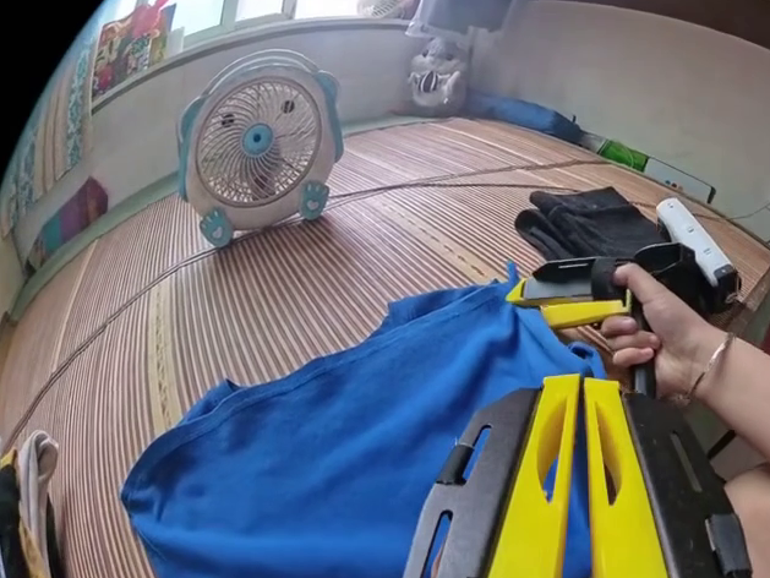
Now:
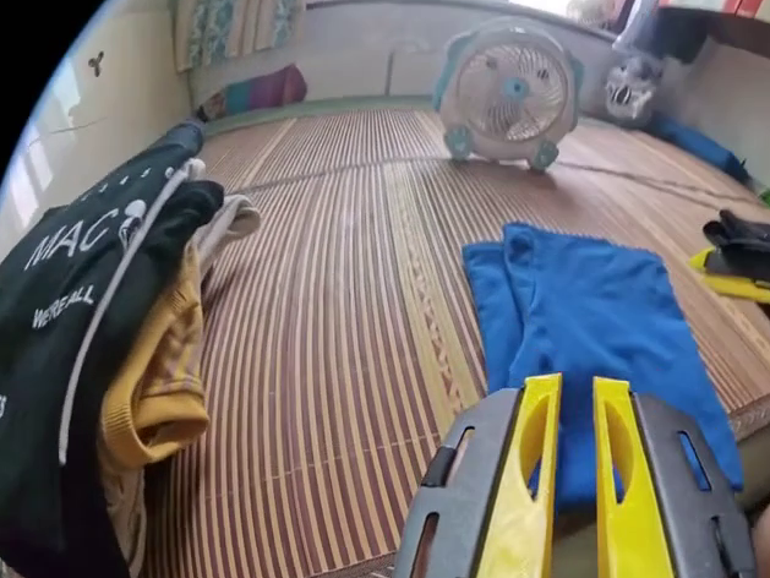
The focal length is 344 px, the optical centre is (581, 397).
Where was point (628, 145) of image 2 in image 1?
[437, 139]
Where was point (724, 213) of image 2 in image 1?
[538, 199]
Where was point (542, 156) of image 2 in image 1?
[309, 202]
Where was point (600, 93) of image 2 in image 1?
[406, 87]
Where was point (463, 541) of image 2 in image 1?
moved
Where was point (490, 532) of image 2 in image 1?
moved
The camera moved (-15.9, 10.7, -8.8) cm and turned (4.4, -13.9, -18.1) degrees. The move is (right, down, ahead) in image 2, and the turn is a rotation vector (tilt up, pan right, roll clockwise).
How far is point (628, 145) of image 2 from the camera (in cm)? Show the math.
Match in image 1: (437, 139)
Lens distortion: too large to triangulate
Depth ≈ 119.4 cm
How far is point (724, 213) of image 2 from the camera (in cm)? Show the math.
Match in image 1: (538, 199)
Lens distortion: too large to triangulate
Depth ≈ 68.7 cm
